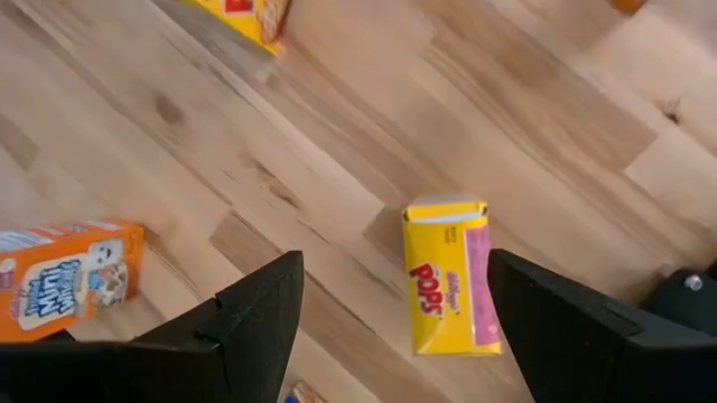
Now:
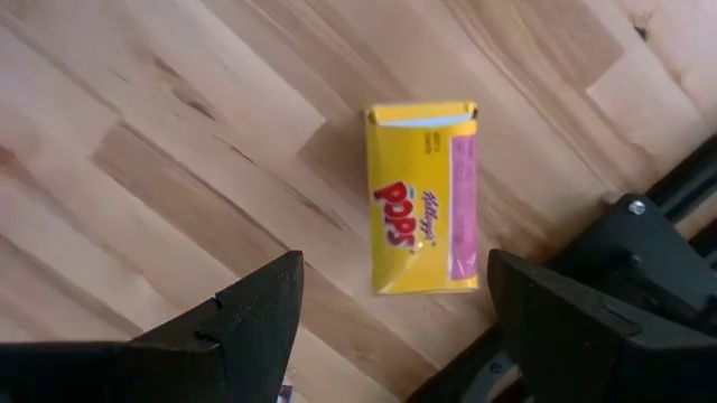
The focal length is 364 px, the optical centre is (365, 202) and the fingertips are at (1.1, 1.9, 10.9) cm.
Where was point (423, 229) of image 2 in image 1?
[448, 301]
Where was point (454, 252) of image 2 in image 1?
[476, 320]
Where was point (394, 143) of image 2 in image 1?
[422, 235]
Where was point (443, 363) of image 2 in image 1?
out of view
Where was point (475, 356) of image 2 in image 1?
out of view
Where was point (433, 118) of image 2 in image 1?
[451, 215]
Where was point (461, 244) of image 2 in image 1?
[482, 314]
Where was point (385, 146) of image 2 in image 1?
[415, 237]
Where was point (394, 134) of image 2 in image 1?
[422, 228]
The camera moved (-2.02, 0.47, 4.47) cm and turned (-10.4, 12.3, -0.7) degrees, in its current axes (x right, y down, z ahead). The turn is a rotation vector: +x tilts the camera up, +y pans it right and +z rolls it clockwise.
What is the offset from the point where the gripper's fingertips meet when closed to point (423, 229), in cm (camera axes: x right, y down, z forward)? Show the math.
Same point in image 1: (448, 301)
Lens distortion: small
Corrected for the turn = (448, 301) rotated by (10.4, -12.3, 0.7) degrees = (366, 231)
Shift in x = 366 - 423 = -57 px
Pixels from centre = 366 - 365 = 1 px
Depth = (focal length · move right - pixels from centre · move ahead) / shift = (364 · (-2.02) - 1 · 4.47) / (-57) = (-735.28 - 4.47) / (-57) = -739.75 / (-57) = 13.0 cm
Right of the camera = (x - centre x) · depth / focal length = (423 - 365) · 13.0 / 364 = 2.1 cm
Down from the camera = (y - centre y) · depth / focal length = (229 - 202) · 13.0 / 364 = 1.0 cm
Offset = (right, down, depth) - fingertips = (2.1, 1.0, 13.0) - (1.1, 1.9, 10.9) = (1.0, -0.9, 2.1) cm
Is that point where the fingertips would close? no
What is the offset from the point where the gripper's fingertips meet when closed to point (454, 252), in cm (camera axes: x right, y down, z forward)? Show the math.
Same point in image 1: (476, 320)
Lens distortion: small
Corrected for the turn = (476, 320) rotated by (10.4, -12.3, 0.7) degrees = (391, 248)
Shift in x = 391 - 454 = -63 px
Pixels from centre = 391 - 365 = 26 px
Depth = (focal length · move right - pixels from centre · move ahead) / shift = (364 · (-2.02) - 26 · 4.47) / (-63) = (-735.28 - 116.22) / (-63) = -851.5 / (-63) = 13.5 cm
Right of the camera = (x - centre x) · depth / focal length = (454 - 365) · 13.5 / 364 = 3.3 cm
Down from the camera = (y - centre y) · depth / focal length = (252 - 202) · 13.5 / 364 = 1.9 cm
Offset = (right, down, depth) - fingertips = (3.3, 1.9, 13.5) - (1.1, 1.9, 10.9) = (2.2, 0.0, 2.6) cm
Is that point where the fingertips would close? no
